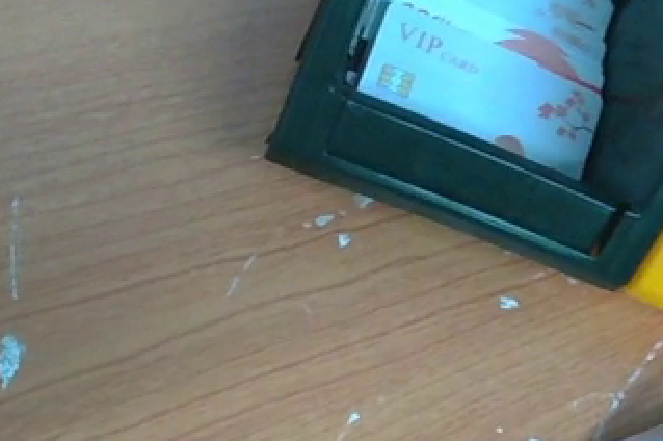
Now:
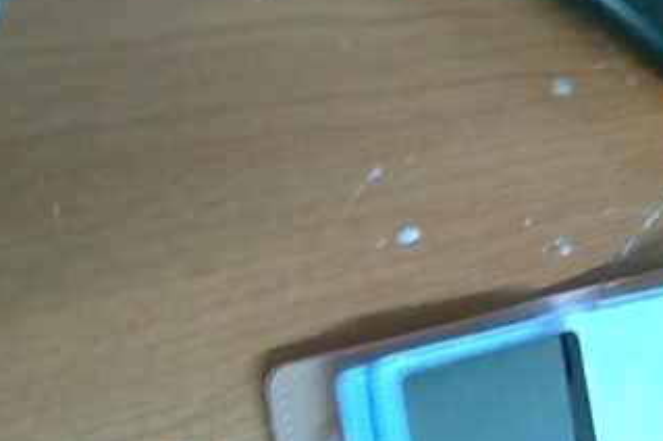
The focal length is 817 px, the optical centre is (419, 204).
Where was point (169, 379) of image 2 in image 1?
out of view
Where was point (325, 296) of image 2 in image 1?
out of view
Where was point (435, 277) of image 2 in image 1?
out of view
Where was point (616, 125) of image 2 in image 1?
[566, 323]
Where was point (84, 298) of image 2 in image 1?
out of view
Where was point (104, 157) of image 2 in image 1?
out of view
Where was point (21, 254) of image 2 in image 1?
out of view
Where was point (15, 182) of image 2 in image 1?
out of view
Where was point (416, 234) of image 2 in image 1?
out of view
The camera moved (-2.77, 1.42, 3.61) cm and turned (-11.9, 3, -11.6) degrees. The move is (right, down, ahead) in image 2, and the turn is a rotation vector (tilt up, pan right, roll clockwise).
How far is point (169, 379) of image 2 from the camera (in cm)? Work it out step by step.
Match in image 1: out of view, so can't triangulate
Depth by eye ≈ 17.9 cm
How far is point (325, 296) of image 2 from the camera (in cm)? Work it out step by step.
Match in image 1: out of view, so can't triangulate
Depth by eye ≈ 19.8 cm
